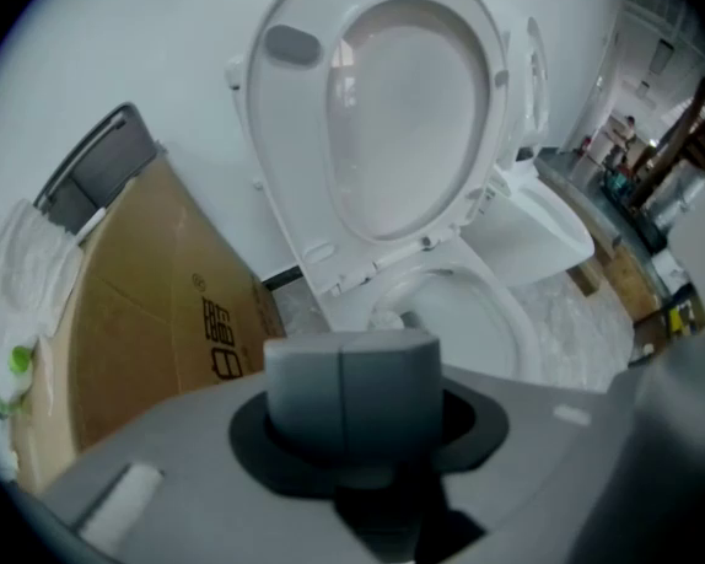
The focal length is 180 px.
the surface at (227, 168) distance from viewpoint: 32.7 centimetres.
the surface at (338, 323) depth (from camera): 33.8 centimetres.
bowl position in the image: (496, 318)
